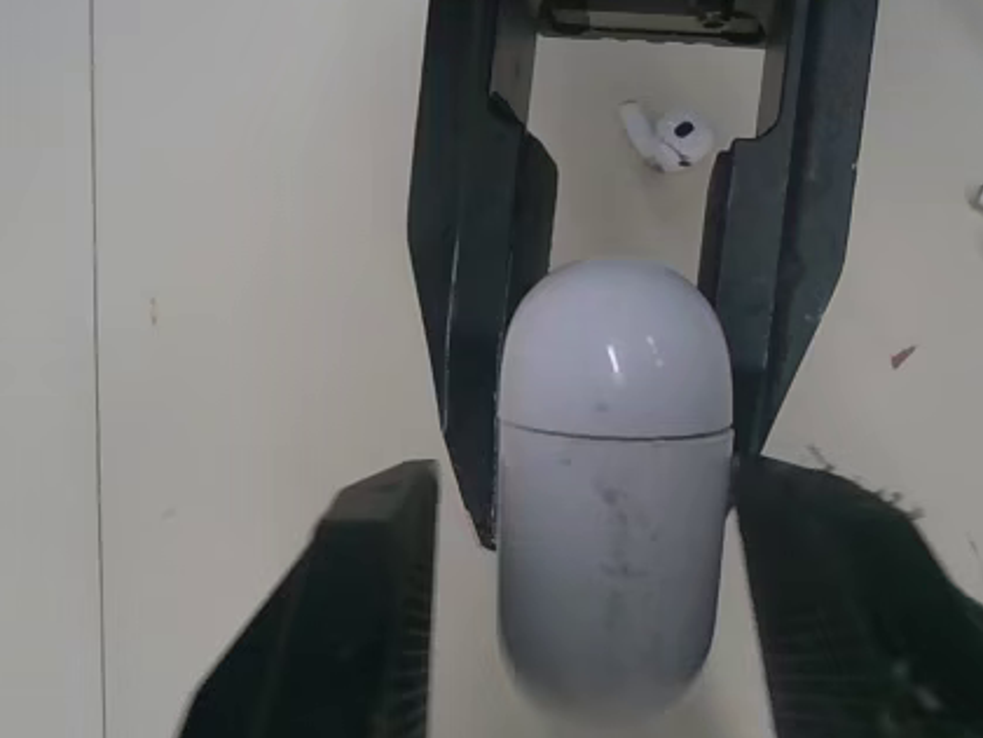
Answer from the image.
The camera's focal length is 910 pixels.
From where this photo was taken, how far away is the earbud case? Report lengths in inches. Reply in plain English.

The earbud case sits about 3.3 inches away.

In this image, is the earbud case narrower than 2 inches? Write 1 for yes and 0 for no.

1

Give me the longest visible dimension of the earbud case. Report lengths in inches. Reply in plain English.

around 1.7 inches

